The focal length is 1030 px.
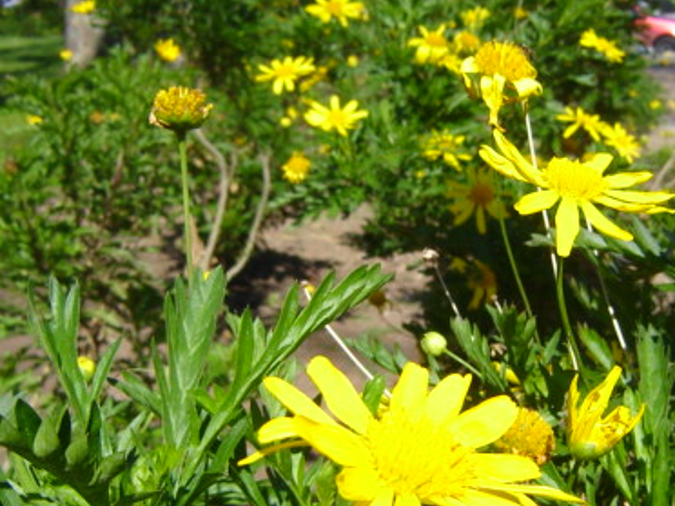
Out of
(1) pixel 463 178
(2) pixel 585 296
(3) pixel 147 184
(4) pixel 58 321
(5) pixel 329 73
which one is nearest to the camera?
(4) pixel 58 321

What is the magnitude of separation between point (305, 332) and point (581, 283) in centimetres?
64

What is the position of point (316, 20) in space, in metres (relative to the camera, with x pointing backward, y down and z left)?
(-4.26, -0.94, 0.08)

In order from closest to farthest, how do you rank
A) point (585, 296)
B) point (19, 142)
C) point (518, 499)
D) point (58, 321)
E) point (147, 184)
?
point (518, 499)
point (58, 321)
point (585, 296)
point (147, 184)
point (19, 142)

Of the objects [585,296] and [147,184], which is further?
[147,184]

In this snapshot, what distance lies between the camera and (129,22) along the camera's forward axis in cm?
466

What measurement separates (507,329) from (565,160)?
0.22 meters

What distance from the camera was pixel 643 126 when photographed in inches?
204

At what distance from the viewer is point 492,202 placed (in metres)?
2.11

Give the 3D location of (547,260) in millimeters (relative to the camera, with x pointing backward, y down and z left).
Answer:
(-2299, 16, -471)

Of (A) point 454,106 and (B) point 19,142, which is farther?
(B) point 19,142

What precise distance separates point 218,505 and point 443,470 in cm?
48

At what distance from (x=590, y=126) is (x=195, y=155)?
1.94 m

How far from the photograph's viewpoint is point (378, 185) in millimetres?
2964

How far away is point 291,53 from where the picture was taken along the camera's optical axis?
436 centimetres

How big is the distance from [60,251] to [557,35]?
1716 millimetres

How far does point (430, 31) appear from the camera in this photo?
11.0 ft

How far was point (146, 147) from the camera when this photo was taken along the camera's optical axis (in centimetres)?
357

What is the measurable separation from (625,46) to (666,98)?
16.2 ft

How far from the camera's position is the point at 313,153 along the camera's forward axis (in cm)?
403

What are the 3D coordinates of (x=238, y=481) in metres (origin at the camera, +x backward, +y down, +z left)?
(-1.03, 0.23, 0.10)

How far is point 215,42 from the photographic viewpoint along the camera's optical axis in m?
4.68
